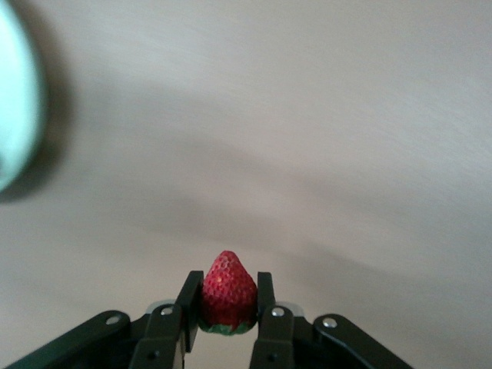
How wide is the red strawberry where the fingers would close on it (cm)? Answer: roughly 2.6cm
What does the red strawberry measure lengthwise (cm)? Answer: roughly 3.7cm
